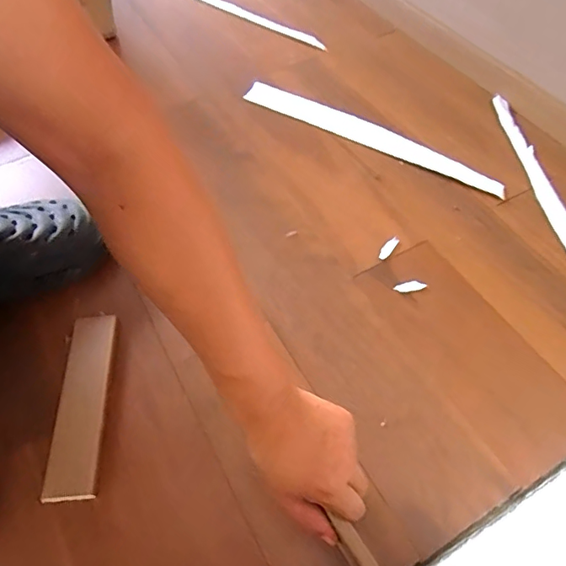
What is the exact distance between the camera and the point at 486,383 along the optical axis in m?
0.518

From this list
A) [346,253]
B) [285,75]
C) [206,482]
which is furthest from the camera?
[285,75]

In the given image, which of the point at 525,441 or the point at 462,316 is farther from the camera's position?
the point at 462,316

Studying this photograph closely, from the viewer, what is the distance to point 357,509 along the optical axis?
0.398m

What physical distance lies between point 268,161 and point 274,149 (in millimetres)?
25

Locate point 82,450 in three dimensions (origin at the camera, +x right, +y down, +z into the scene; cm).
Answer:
(-20.1, 16.8, 47.2)

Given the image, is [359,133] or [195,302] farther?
[359,133]

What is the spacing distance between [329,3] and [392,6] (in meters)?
0.136

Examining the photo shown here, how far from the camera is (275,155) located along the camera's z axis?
0.731 meters

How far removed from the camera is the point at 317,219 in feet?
2.153

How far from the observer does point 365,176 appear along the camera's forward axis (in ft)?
2.320

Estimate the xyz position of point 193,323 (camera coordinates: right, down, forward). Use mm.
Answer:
(-69, 31, 364)

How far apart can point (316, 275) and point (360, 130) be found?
289mm

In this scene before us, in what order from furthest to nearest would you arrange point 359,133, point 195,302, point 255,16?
point 255,16 → point 359,133 → point 195,302

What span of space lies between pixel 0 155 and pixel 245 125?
381mm

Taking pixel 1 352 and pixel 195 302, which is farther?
pixel 1 352

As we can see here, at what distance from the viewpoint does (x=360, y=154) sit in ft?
2.388

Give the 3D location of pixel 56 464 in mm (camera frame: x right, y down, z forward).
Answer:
(-222, 178, 461)

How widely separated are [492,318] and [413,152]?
0.288 metres

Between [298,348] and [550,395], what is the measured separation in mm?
276

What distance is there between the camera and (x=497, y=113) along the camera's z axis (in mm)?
765

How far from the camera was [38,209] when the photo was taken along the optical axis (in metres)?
0.585

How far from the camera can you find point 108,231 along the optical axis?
33.7 cm
